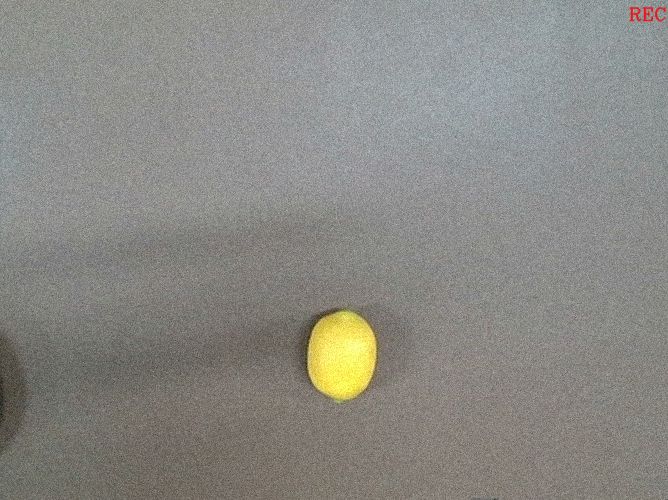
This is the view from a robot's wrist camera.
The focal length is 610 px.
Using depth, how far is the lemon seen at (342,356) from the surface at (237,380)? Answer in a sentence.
The straight-line distance between the lemon seen at (342,356) and the surface at (237,380) is 127 millimetres.
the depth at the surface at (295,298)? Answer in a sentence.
In camera coordinates, the surface at (295,298) has a depth of 583 millimetres.
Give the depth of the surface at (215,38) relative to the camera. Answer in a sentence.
The camera's distance to the surface at (215,38) comes out to 546 millimetres.
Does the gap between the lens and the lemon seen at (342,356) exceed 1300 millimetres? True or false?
false
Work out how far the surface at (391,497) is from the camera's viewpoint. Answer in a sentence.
Along the camera's viewing axis, the surface at (391,497) is 616 millimetres out.
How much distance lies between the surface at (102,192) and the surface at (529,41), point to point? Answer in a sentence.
Measured point to point, the surface at (102,192) and the surface at (529,41) are 408 millimetres apart.
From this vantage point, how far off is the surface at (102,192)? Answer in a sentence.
The depth at the surface at (102,192) is 571 millimetres.
